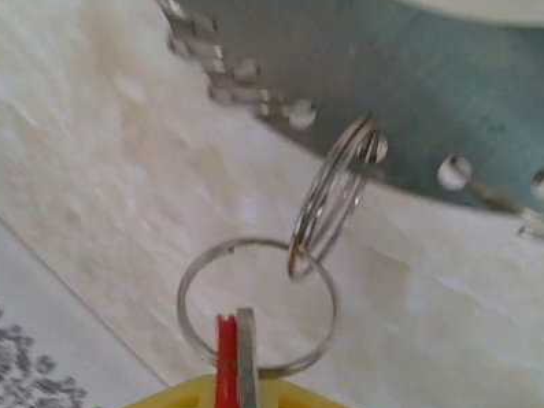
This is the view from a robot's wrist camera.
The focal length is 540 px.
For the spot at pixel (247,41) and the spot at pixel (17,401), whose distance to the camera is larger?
Probably the spot at pixel (17,401).

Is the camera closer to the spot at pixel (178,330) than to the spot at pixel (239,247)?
Nope

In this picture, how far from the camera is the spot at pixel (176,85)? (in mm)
Roughly 238 mm.

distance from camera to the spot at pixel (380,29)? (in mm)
The camera is 170 mm from the spot at pixel (380,29).

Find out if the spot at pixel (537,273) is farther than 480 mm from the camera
Nope

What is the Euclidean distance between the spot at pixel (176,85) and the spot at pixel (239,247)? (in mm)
I get 90 mm.

